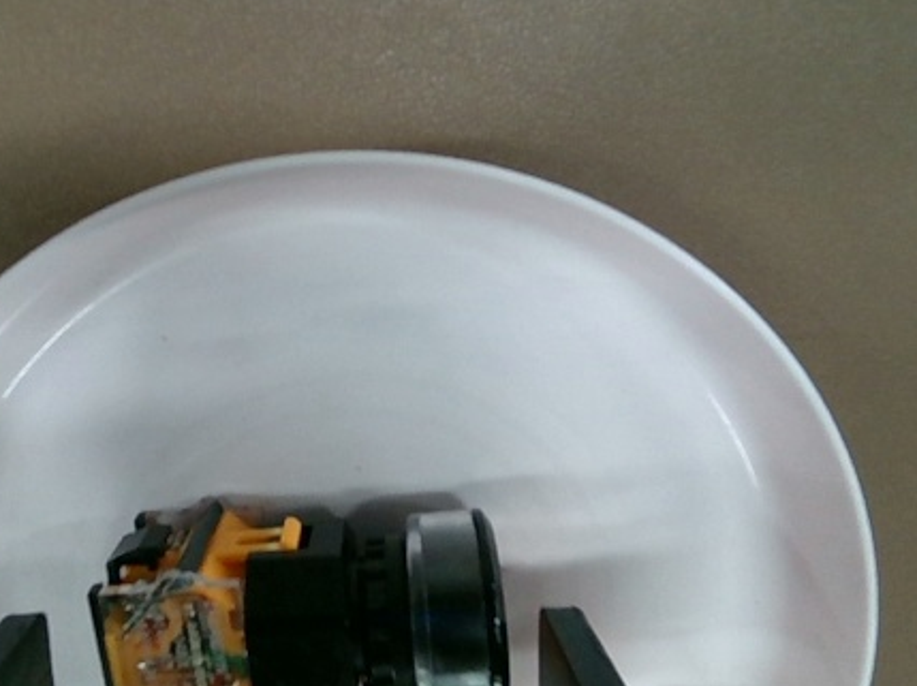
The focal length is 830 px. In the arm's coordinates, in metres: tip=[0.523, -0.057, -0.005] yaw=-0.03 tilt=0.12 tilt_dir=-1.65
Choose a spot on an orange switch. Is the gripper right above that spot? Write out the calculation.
Orange switch: pixel (270, 631)
Where the gripper would land: (294, 624)
Gap right in the image ≈ -0.002 m
Gap up in the image ≈ 0.016 m
Image right, in the arm's axes = (cos(yaw), sin(yaw)) = (cos(-0.03), sin(-0.03)) = (1.000, -0.030)
Image up, in the arm's axes = (-sin(yaw), cos(yaw)) = (0.030, 1.000)
Move = gap right × image right + gap up × image up = -0.002 × (1.000, -0.030) + 0.016 × (0.030, 1.000) = (-0.002, 0.016) m
Target = tip + move = (0.523, -0.057) + (-0.002, 0.016) = (0.521, -0.041) m
Length of the move = √((-0.002)² + 0.016²) = 0.016 m
Lined up (within 0.02 m)? 0.016 < 0.02, so yes
